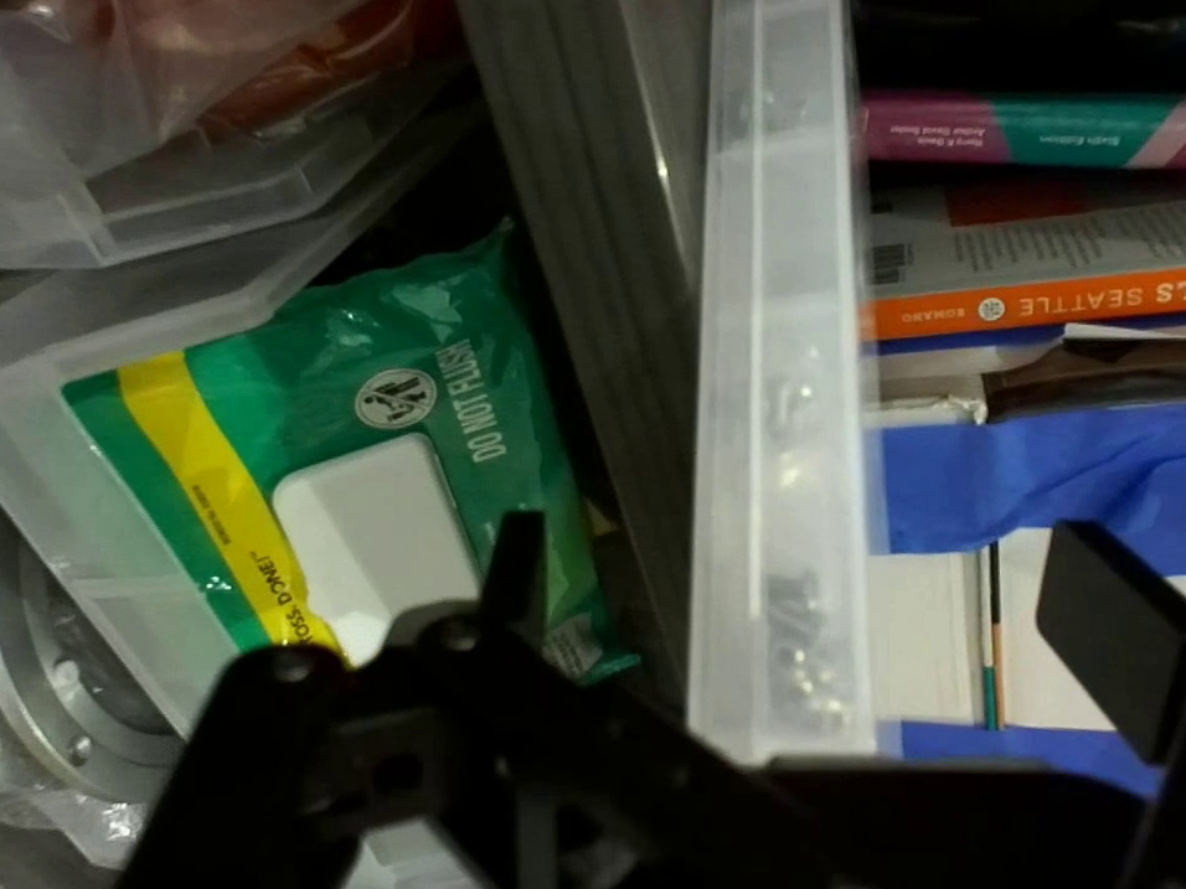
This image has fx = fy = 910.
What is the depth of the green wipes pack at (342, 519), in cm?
33.0
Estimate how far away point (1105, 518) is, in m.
0.283
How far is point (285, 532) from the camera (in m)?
0.344
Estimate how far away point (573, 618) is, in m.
0.421
